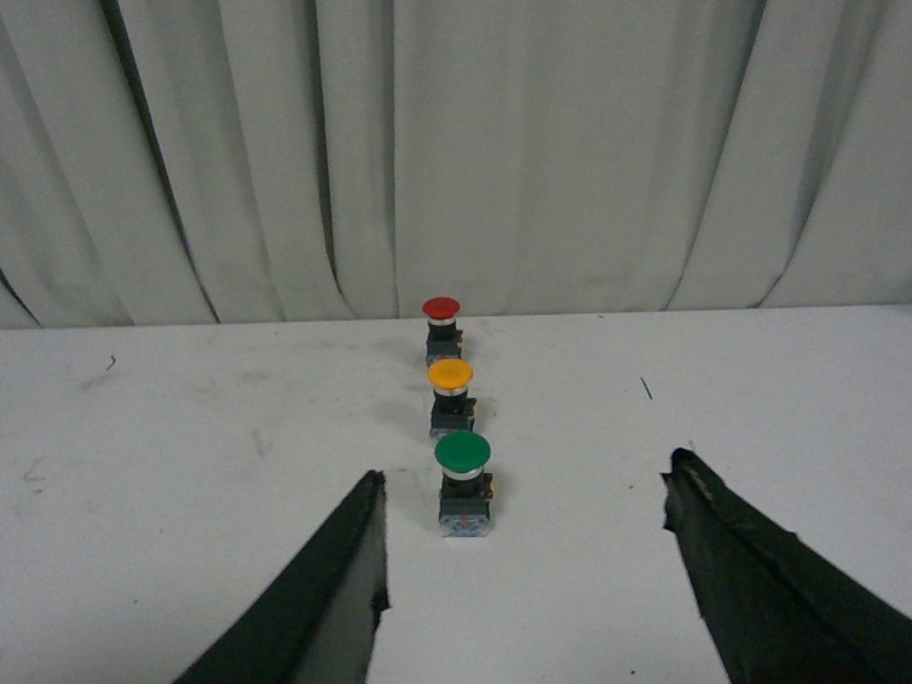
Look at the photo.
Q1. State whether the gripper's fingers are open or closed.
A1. The gripper's fingers are open, with a wide gap between them.

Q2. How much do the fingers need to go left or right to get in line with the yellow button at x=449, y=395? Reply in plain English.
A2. Just about 0.015 meters to the left.

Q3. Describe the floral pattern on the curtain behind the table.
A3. The curtain has no floral pattern; it is plain fabric with vertical folds.

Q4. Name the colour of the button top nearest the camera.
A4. The button top nearest the camera is green.

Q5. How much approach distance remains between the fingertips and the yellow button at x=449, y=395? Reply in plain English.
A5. 0.317 meters.

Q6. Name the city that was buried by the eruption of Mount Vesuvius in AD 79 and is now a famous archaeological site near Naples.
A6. The city was Pompeii.

